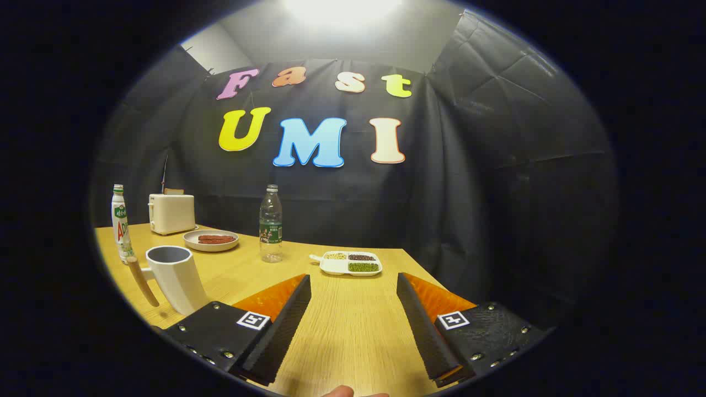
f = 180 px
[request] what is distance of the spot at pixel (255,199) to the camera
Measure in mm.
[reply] ~734 millimeters
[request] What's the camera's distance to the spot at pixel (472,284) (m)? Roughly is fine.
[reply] ~0.60 meters
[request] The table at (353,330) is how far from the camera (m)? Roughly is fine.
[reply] ~0.19 meters
